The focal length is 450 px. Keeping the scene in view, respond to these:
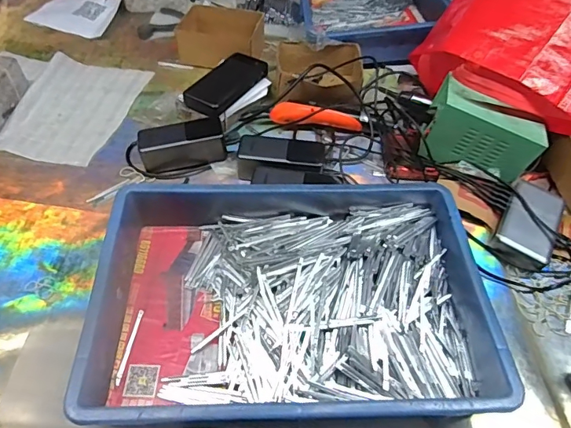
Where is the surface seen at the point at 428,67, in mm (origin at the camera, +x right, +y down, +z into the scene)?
(238, -243, 755)

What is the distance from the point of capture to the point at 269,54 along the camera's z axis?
93.4 centimetres

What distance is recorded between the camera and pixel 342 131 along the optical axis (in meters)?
0.765

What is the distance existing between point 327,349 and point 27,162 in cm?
54.4

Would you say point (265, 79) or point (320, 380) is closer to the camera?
point (320, 380)

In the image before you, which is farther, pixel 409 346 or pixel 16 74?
pixel 16 74

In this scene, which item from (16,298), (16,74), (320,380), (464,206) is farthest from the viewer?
(16,74)

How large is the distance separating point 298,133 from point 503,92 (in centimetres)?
31.4

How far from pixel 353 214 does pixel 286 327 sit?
0.613ft

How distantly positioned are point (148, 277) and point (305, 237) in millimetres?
209

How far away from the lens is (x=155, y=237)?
0.613 meters

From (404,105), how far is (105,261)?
0.547 meters

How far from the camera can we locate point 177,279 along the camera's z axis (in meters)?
0.576

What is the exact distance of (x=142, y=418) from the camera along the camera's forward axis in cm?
40.6

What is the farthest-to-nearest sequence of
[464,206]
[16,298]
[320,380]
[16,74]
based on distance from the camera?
[16,74], [464,206], [16,298], [320,380]

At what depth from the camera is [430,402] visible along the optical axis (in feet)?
1.406

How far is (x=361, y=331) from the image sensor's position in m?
0.505

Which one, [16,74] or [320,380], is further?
[16,74]

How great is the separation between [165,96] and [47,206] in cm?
29.1

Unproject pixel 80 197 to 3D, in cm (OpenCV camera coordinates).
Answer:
(-30.3, -2.4, 66.0)

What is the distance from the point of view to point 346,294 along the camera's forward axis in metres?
0.535

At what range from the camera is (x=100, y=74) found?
33.02 inches

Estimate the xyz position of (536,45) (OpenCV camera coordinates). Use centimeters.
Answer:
(35.6, -23.9, 64.7)
